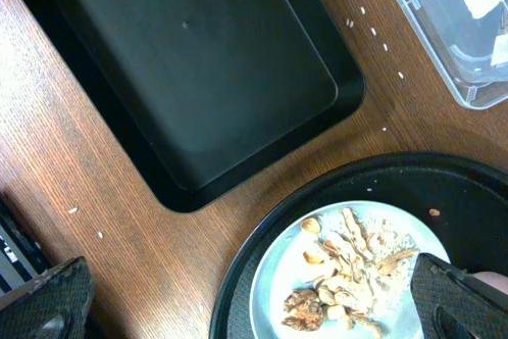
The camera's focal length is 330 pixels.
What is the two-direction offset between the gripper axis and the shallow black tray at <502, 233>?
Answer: Right by 23.9 cm; down by 13.3 cm
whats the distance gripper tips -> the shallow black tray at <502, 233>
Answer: 32.8 cm
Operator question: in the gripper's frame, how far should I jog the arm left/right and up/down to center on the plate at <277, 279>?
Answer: Right by 2.2 cm; down by 16.0 cm
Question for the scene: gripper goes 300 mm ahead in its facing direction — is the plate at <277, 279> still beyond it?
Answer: No
